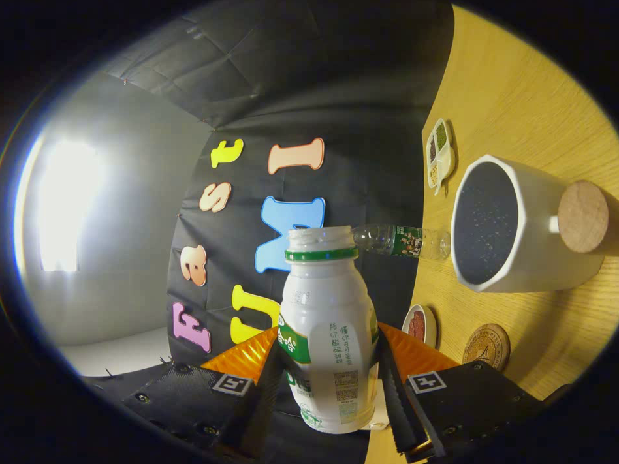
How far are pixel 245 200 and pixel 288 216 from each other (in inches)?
10.07

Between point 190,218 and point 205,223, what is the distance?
5.60 inches

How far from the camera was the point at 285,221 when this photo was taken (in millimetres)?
842

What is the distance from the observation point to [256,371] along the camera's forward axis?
0.08 m

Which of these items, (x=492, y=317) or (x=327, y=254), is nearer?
(x=327, y=254)

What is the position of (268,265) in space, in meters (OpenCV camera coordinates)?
(-0.164, 0.149, 0.832)

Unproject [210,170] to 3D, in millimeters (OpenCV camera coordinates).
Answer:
(-564, -397, 1075)

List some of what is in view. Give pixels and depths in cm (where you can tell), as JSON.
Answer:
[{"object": "white juice bottle", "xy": [328, 337], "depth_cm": 8.8}, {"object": "white cup", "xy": [523, 226]}, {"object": "small clear plastic bottle", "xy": [403, 241]}, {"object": "divided dish", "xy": [438, 154], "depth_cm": 39.8}, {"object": "wooden table", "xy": [517, 96]}, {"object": "small dish", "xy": [419, 324], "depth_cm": 29.6}]

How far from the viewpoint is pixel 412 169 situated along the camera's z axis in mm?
698

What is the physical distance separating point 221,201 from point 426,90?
108.2 cm

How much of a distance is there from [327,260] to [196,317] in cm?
116.0

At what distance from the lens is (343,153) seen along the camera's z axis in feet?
2.64

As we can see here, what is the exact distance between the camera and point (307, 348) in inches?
3.50

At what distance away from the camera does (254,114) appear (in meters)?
0.95

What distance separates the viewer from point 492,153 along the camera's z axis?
0.19 metres

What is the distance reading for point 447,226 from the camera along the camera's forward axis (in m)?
0.35

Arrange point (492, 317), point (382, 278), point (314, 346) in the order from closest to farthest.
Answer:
point (314, 346), point (492, 317), point (382, 278)

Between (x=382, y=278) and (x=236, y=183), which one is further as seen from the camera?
(x=236, y=183)
